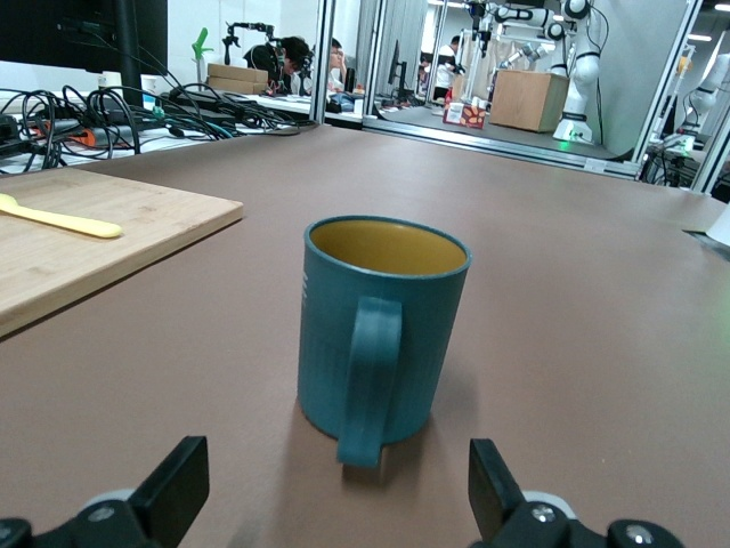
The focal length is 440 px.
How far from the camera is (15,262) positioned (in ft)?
1.015

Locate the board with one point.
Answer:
[126, 254]

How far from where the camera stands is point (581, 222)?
2.429ft

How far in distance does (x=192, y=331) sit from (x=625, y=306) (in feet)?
1.296

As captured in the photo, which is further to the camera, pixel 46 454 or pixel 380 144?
pixel 380 144

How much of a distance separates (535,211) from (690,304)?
33.2 centimetres

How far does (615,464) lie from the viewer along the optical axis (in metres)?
0.232

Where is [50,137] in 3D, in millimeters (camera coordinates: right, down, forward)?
(-451, -201, 622)

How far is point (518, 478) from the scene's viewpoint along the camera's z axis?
0.214 meters

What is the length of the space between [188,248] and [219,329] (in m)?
0.150

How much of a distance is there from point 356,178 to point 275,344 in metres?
0.548

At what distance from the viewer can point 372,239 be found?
248 mm

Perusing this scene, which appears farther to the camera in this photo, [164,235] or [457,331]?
[164,235]

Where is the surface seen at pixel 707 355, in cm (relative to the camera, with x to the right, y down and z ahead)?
(27.8, 6.3, 35.9)

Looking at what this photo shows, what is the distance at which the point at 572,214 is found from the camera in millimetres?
787

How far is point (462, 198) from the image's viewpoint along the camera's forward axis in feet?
2.514

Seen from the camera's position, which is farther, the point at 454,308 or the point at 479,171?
the point at 479,171

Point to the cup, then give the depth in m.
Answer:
(381, 331), 0.169 m

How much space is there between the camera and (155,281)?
0.345 metres
